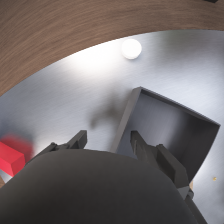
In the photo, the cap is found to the right of the gripper.
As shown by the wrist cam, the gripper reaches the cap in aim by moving up.
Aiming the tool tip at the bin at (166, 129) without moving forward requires 3.9 inches right and 0.1 inches up.
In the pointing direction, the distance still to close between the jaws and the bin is 1.0 inches.
